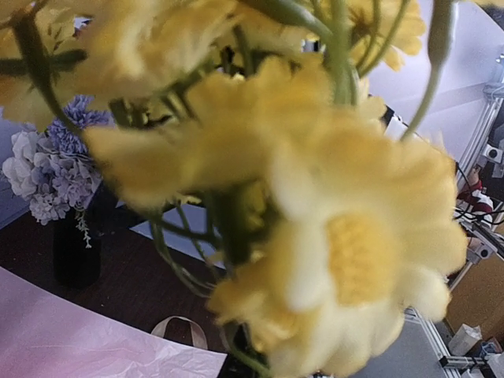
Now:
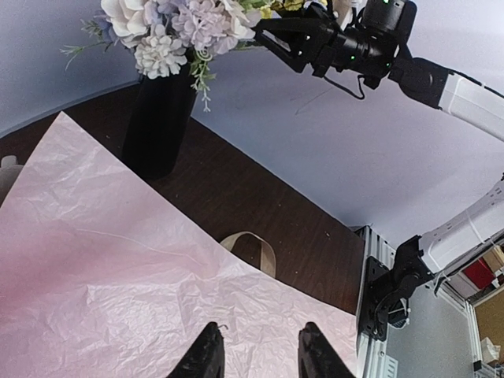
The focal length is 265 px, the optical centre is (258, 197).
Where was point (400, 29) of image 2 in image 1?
moved
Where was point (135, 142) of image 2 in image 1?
[62, 259]
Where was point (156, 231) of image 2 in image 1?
[90, 336]
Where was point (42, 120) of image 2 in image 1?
out of view
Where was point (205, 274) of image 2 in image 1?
[144, 360]
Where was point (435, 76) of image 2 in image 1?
moved
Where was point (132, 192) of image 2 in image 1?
[64, 311]
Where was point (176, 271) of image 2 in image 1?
[119, 362]
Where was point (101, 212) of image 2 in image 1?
[45, 330]
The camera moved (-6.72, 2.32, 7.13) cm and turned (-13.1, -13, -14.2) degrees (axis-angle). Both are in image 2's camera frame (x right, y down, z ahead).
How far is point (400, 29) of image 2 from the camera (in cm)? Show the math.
In image 1: it moved, so can't triangulate
Estimated depth ≈ 25.3 cm
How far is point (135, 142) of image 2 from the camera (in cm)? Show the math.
In image 1: (62, 259)
Lens distortion: too large to triangulate
Estimated depth ≈ 37.6 cm
